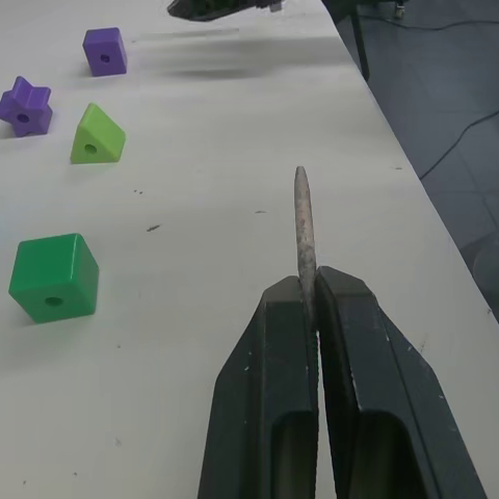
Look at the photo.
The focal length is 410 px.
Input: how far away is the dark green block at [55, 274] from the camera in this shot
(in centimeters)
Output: ~18.0 cm
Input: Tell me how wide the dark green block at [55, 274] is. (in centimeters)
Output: ~4.0 cm
